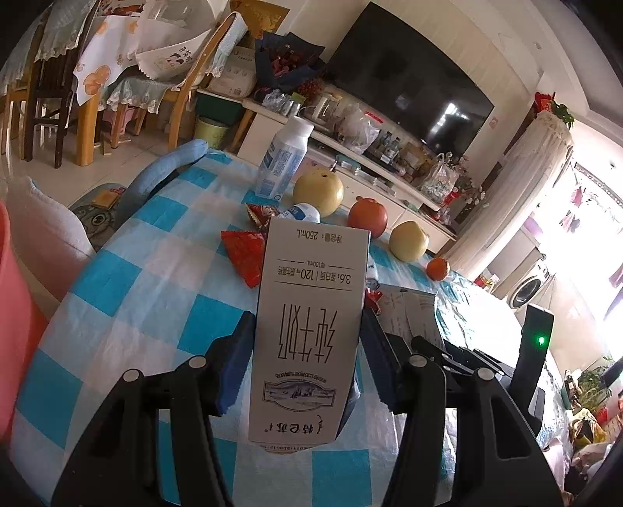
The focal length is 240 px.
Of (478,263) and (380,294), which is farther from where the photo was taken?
(478,263)

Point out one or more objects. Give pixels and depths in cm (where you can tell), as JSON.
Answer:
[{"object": "white milk carton", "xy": [312, 312], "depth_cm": 11.1}, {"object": "pink bin", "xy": [16, 281]}]

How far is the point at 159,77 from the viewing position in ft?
2.51

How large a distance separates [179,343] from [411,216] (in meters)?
1.64

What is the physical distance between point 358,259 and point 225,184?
292 mm

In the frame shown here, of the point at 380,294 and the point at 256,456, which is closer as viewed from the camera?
the point at 256,456

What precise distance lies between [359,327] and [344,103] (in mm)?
1550

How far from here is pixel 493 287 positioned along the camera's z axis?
1842 millimetres

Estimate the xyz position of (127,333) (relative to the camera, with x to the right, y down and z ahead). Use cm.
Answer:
(-13.0, 5.7, 13.0)

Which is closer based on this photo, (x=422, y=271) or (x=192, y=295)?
(x=192, y=295)

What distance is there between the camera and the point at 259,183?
0.35 m

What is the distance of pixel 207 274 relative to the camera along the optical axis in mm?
209

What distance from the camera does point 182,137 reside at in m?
1.27

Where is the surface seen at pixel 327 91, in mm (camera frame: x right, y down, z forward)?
(126, -1039, 1259)

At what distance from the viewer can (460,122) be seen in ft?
4.30

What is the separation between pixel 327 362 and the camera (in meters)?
0.11

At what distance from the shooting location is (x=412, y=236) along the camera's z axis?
0.42 metres

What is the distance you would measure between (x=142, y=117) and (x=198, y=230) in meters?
1.58
